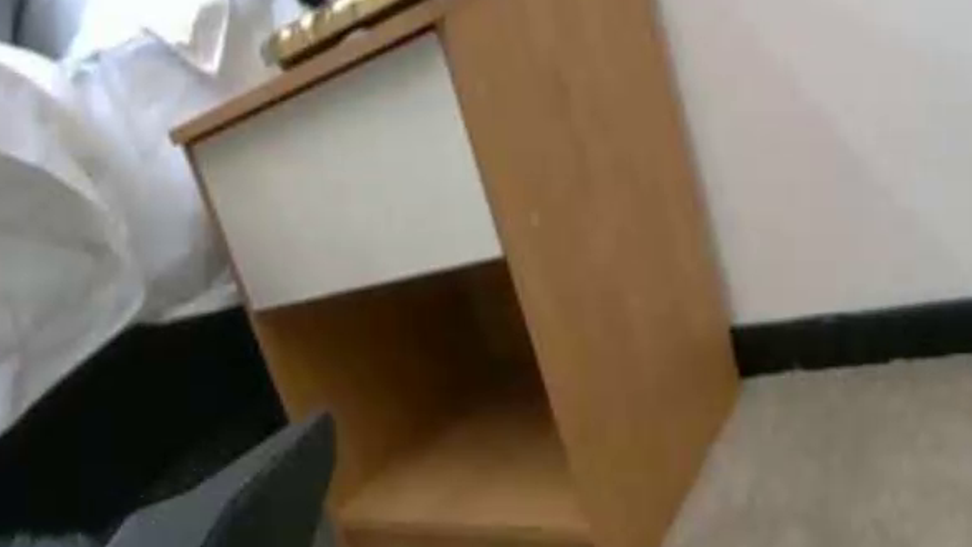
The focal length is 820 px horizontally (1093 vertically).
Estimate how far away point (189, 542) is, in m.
0.091
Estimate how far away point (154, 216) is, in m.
0.819
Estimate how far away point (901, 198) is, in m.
0.830
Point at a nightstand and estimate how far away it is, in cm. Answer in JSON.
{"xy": [457, 204], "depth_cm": 67.9}
